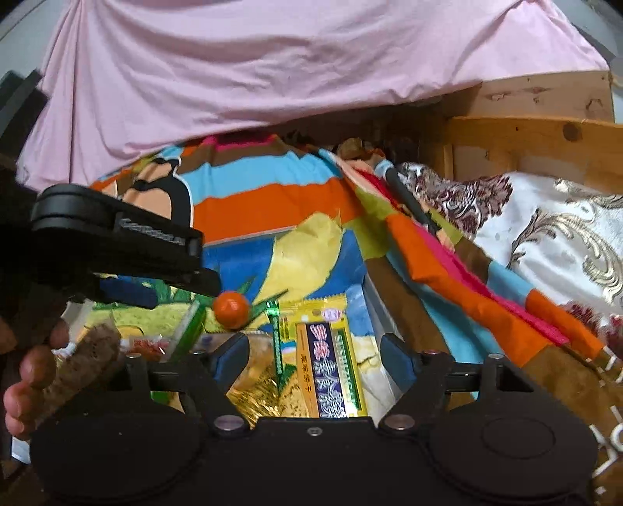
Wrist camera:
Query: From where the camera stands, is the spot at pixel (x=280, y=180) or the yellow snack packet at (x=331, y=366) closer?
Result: yellow snack packet at (x=331, y=366)
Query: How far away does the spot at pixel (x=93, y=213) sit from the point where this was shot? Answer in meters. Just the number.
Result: 0.082
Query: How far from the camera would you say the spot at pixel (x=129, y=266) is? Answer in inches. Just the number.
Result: 4.2
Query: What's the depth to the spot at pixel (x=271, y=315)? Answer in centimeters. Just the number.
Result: 20.0
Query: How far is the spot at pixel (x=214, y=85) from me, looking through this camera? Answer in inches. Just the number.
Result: 18.8
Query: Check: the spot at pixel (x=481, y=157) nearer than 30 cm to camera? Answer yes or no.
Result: no
